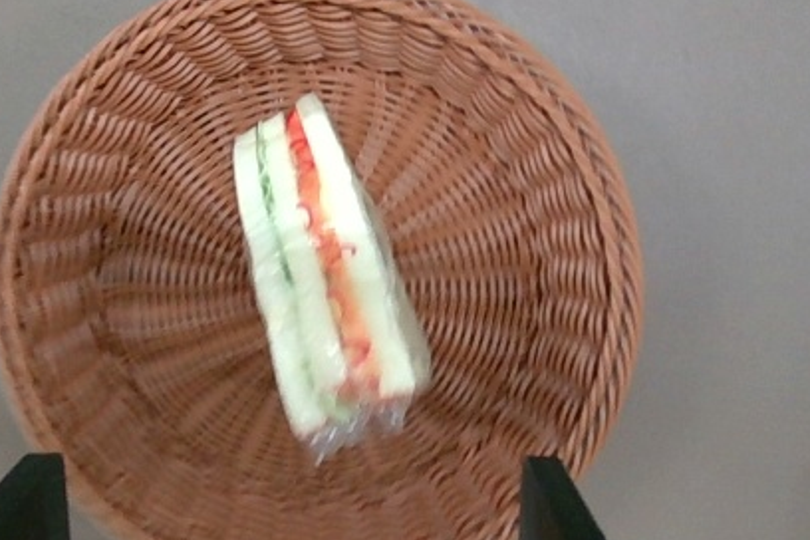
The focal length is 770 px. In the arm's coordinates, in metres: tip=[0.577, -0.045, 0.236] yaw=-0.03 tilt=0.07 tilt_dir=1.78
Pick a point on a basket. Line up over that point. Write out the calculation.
Basket: at (114, 132)
Going straight down, the gripper lands at: (326, 333)
Error right in the picture ≈ -0.102 m
Error up in the picture ≈ 0.075 m
Picture right, in the arm's axes = (cos(yaw), sin(yaw)) = (cos(-0.03), sin(-0.03)) = (1.000, -0.030)
Picture up, in the arm's axes = (-sin(yaw), cos(yaw)) = (0.030, 1.000)
Move = error right · picture right + error up · picture up = -0.102 · (1.000, -0.030) + 0.075 · (0.030, 1.000) = (-0.100, 0.078) m
Target = tip + move = (0.577, -0.045) + (-0.100, 0.078) = (0.477, 0.033) m
Distance to move = √((-0.100)² + 0.078²) = 0.127 m
Lined up already (within 0.02 m)? 0.127 ≥ 0.02, so no
